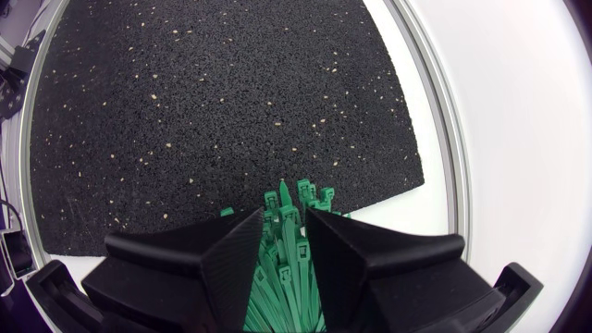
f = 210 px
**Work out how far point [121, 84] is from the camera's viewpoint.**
approximately 17.9 cm

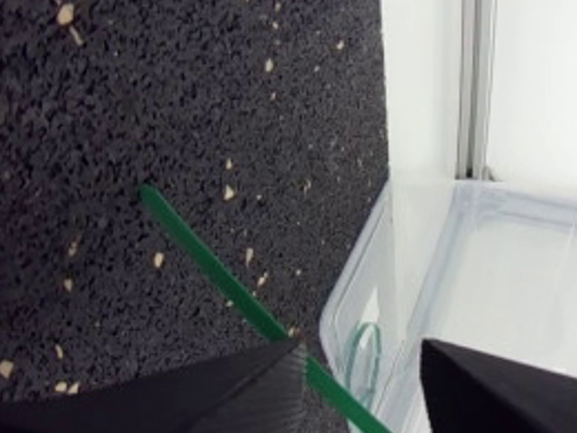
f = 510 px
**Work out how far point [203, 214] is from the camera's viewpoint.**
approximately 16.6 cm

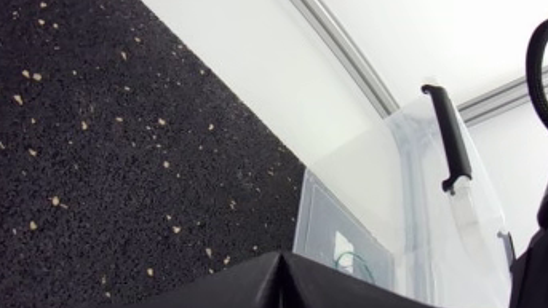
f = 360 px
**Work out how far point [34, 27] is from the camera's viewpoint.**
approximately 20.9 cm

